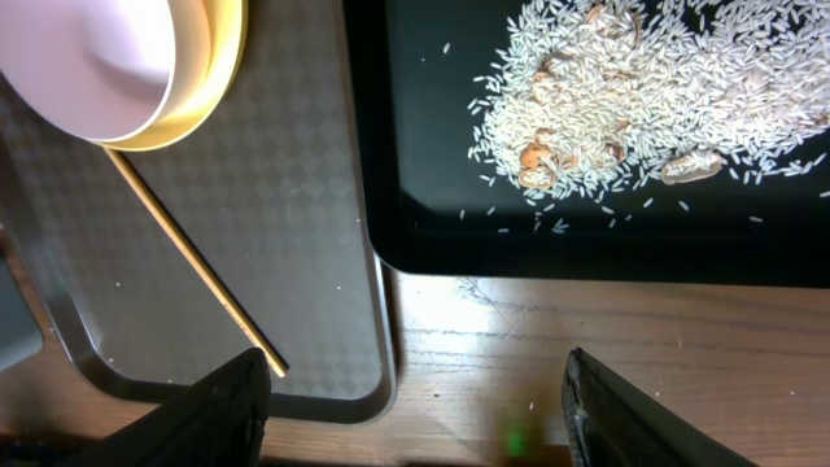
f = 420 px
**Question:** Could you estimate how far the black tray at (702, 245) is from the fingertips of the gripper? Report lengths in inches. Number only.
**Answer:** 8

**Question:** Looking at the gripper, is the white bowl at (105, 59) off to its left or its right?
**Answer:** left

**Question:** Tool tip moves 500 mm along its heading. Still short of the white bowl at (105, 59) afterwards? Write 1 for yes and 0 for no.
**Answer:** 0

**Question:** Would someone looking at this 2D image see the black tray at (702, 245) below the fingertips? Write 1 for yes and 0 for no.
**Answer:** 0

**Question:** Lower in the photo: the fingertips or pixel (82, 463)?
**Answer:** pixel (82, 463)

